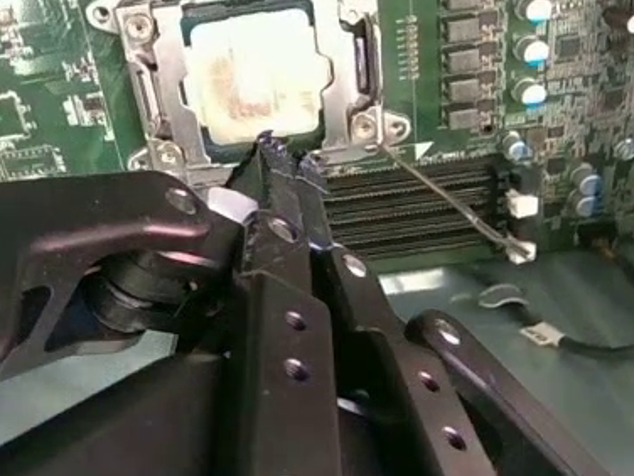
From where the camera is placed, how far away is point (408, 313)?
0.27 meters

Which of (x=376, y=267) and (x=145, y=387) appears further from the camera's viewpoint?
(x=376, y=267)

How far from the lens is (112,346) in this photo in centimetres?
10.5

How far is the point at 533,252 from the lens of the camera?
25.6 centimetres

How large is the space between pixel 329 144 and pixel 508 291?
0.09 metres

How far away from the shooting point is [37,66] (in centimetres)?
21.7

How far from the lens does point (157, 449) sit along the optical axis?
0.225 ft

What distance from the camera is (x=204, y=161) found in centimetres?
23.6

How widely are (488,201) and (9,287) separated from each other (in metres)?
0.21

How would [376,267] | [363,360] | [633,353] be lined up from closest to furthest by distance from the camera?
[363,360], [633,353], [376,267]

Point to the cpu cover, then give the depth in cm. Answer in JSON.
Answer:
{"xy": [154, 73], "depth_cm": 21.7}

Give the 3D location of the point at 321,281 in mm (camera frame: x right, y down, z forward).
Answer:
(0, 8, 122)

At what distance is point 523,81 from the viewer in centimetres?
23.6

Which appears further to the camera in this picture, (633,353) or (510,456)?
(633,353)

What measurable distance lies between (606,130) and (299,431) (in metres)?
0.22

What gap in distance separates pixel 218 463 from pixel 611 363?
194 millimetres

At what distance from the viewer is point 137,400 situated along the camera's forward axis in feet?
0.24

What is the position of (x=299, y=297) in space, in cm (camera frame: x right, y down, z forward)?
(-0.3, 0.9, 9.9)
